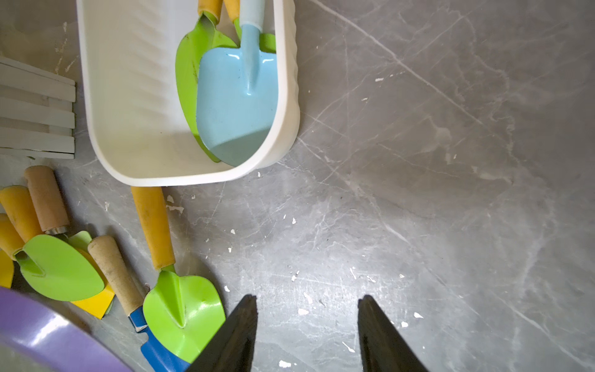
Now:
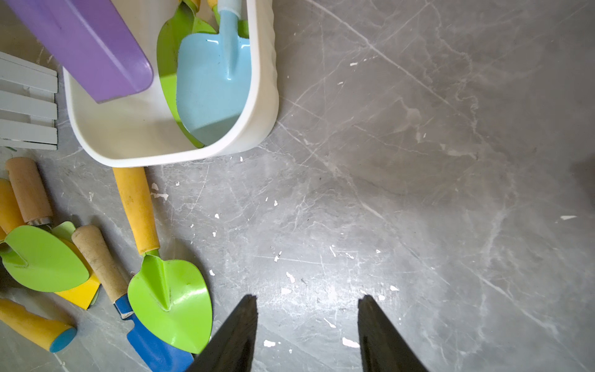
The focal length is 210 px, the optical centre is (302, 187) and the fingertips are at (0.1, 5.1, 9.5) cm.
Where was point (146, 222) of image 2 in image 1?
[161, 237]
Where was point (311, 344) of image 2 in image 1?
[328, 368]
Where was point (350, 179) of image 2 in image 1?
[373, 199]
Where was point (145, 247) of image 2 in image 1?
[161, 262]
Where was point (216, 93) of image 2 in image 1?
[236, 109]
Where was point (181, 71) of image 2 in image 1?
[201, 86]
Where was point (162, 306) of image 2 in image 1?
[177, 322]
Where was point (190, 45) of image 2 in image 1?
[210, 60]
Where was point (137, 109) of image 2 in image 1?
[154, 121]
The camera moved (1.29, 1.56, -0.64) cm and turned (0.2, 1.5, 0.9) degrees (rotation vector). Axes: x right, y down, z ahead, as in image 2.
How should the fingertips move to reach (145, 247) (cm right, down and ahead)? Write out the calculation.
Match in image 1: (161, 262)
Lens distortion: small
With the camera's turn undone = (161, 262) rotated by (-0.2, -1.5, -0.9) degrees = (154, 266)
Disparity in y = 266 - 247 = 19 px
Pixels from centre = 266 - 187 = 79 px
Depth = (focal length * move down - pixels from centre * move ahead) / disparity = (210 * 1.56 - 79 * (-0.64)) / 19 = (327.6 - (-50.56)) / 19 = 378.16 / 19 = 19.9 cm
Right of the camera ~ -15.1 cm
Down from the camera ~ 5.3 cm
Offset = (right, down, depth) - fingertips = (-15.1, 5.3, 19.9) - (0.1, 5.1, 9.5) = (-15.2, 0.2, 10.4) cm
Between the fingers? no
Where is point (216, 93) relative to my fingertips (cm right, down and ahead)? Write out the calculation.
Match in image 1: (236, 109)
Lens distortion: small, but non-square pixels can throw off triangulation
Depth by eye ~ 17.9 cm
Right of the camera ~ -7.4 cm
Down from the camera ~ -7.5 cm
Offset = (right, down, depth) - fingertips = (-7.4, -7.5, 17.9) - (0.1, 5.1, 9.5) = (-7.5, -12.6, 8.4) cm
Between the fingers? no
